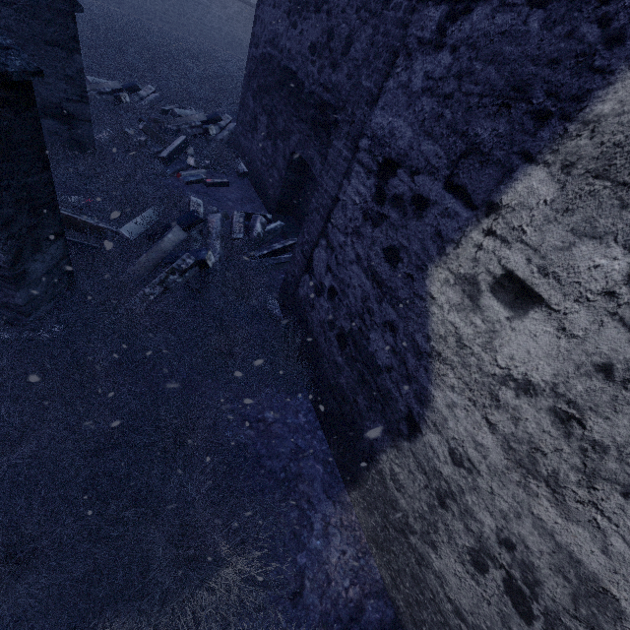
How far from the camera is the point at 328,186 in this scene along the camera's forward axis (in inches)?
127

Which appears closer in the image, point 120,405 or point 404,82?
point 404,82

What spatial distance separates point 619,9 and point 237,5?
27319mm

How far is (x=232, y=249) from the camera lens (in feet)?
15.6

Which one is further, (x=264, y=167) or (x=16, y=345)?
(x=264, y=167)

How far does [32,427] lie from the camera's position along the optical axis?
88.9 inches

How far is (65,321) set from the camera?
3.00 metres

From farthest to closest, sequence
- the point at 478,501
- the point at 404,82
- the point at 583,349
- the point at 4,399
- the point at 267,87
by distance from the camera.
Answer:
the point at 267,87 > the point at 4,399 > the point at 404,82 > the point at 478,501 > the point at 583,349

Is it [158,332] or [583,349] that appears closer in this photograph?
[583,349]

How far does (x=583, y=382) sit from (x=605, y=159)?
96 centimetres

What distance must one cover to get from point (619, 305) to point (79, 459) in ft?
10.8

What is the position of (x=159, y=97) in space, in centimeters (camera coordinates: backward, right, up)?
(-796, -392, 549)

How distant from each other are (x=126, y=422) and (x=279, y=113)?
5733 millimetres

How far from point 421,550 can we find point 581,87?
2.86 meters

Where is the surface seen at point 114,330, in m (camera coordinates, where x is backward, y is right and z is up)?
(-3.07, -1.96, -0.15)

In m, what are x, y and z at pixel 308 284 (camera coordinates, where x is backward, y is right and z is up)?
(-3.62, -0.07, 0.35)

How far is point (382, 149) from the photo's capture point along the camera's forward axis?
8.24ft

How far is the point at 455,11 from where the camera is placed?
1.93 m

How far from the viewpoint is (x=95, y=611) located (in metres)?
1.86

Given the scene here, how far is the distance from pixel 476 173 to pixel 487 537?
6.93ft

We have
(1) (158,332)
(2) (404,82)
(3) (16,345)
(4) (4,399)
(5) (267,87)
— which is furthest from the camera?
(5) (267,87)

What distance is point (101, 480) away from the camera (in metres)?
2.25

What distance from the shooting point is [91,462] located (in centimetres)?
218
